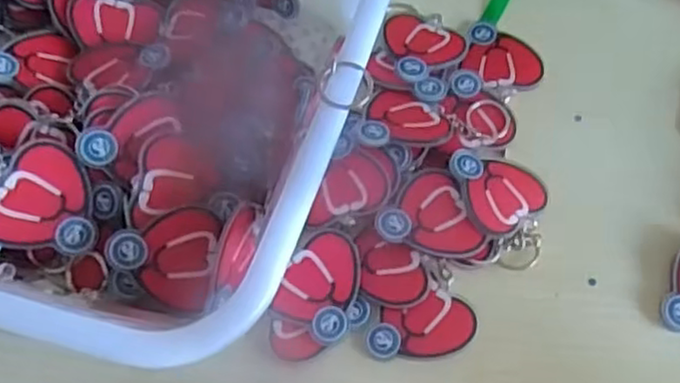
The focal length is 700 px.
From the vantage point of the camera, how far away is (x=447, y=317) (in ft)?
1.145

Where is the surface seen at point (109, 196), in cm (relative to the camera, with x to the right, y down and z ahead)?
(-11.2, 0.2, 35.4)

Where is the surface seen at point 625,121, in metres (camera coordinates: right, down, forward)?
(0.168, -0.041, 0.396)

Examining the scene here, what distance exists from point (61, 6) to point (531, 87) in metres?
0.277

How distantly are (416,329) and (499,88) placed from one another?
153 mm

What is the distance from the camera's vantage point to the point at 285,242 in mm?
292

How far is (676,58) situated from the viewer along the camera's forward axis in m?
0.409

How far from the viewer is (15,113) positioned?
1.198ft

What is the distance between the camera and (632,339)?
34.1 centimetres

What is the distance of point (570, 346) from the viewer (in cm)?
34.2

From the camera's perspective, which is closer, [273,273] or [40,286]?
[273,273]

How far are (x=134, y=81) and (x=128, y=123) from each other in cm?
3.5

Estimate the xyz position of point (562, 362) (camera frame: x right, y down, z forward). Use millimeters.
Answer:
(110, 85, 338)

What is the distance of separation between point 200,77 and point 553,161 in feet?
0.659

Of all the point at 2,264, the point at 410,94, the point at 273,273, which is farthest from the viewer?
the point at 410,94

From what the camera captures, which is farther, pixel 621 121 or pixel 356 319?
pixel 621 121

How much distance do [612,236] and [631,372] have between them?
7.3 centimetres

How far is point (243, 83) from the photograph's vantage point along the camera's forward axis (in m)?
0.379

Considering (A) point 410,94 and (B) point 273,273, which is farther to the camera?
(A) point 410,94

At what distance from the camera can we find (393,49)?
0.409 m

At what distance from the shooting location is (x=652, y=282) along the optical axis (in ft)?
1.156

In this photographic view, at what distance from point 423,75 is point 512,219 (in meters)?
0.100

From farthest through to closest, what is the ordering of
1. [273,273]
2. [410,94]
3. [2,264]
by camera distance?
[410,94] → [2,264] → [273,273]
